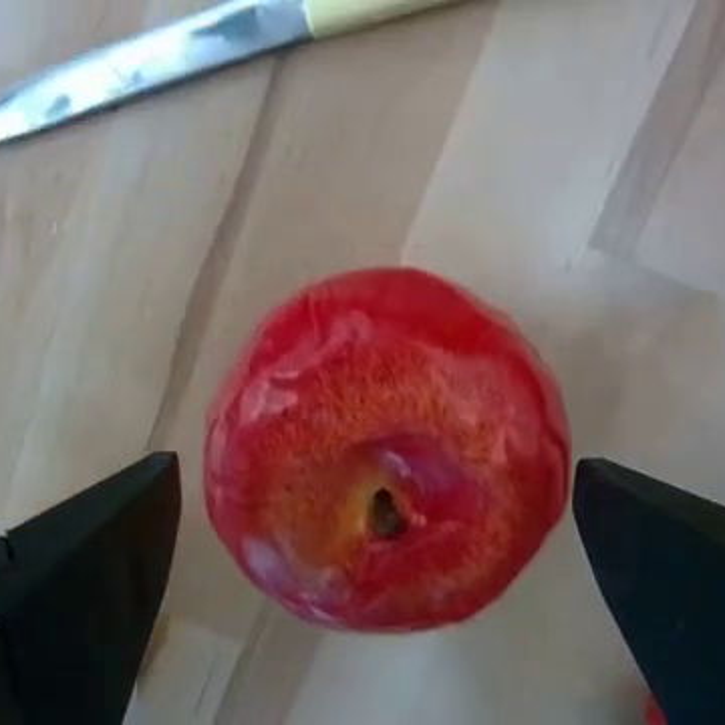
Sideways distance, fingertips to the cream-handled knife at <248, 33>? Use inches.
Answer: Left by 1.1in.
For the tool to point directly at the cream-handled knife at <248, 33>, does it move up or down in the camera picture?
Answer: Up.
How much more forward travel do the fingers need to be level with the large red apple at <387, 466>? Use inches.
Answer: About 0.3in.
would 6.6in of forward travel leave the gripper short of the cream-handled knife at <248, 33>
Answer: No.
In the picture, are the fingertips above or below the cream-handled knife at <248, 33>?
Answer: Below.
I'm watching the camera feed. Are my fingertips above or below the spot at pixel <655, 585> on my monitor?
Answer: Above.
